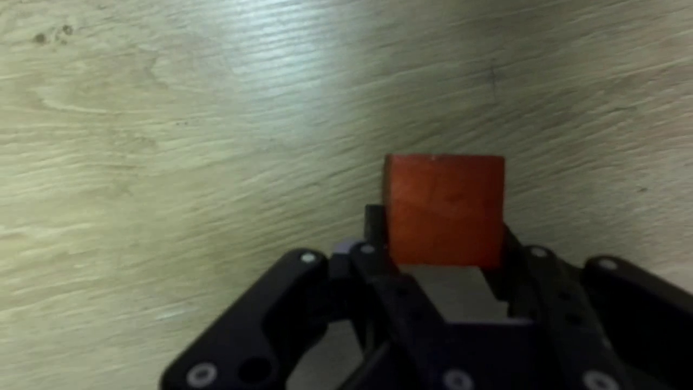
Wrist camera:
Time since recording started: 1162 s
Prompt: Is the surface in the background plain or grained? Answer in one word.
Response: Grained

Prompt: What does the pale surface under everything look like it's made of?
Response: It looks like wood or a wood-effect laminate.

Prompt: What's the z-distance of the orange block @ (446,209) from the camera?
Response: approximately 14.1 centimetres

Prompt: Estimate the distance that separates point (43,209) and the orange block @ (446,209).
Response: approximately 18.4 centimetres

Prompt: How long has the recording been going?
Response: The recording has been going for 1162 seconds.

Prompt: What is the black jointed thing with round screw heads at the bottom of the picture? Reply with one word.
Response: Gripper

